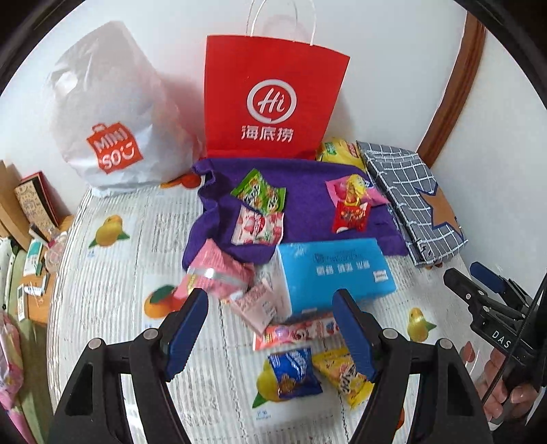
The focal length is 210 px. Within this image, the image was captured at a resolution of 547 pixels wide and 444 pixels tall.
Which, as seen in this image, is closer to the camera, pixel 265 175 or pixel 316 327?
pixel 316 327

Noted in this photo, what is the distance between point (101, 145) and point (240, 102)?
24.5 cm

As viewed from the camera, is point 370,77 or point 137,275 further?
point 370,77

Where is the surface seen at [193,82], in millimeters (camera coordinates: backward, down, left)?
(-320, -317, 156)

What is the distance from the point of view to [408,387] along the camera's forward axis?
20.2 cm

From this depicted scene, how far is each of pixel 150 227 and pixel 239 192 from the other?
0.160m

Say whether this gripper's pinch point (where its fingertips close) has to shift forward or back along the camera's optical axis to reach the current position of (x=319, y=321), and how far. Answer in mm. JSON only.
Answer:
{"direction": "forward", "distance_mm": 97}

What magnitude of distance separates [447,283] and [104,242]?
1.508 ft

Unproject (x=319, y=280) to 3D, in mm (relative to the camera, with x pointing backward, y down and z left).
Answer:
(-229, 48, -56)

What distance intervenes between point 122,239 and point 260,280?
232mm

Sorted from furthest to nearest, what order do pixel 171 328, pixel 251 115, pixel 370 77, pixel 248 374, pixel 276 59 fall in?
pixel 370 77 > pixel 251 115 > pixel 276 59 > pixel 248 374 > pixel 171 328

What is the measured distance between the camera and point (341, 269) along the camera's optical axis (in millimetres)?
240

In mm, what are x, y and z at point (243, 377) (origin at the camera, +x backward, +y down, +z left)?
(-204, 162, 31)

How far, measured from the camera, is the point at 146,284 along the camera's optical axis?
0.810 ft

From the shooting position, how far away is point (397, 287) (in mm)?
307

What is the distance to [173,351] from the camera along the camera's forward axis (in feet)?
0.216

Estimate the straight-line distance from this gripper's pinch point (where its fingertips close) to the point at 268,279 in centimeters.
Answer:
15.4

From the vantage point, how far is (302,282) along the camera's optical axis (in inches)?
8.87

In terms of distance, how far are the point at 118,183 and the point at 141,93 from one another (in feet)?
0.584

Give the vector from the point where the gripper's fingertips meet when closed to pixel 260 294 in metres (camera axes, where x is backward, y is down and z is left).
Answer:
(-0.114, 0.033, 0.011)

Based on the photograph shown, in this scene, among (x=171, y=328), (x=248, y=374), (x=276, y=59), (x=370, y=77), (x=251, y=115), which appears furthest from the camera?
(x=370, y=77)

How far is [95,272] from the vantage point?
23.7 cm

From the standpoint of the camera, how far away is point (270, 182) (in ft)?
1.299

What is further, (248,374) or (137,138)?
(137,138)

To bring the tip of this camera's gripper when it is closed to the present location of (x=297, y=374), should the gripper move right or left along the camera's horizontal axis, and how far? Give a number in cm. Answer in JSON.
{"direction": "right", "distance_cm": 3.1}

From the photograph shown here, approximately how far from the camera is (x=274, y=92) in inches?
11.23

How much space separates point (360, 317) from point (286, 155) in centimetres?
36.9
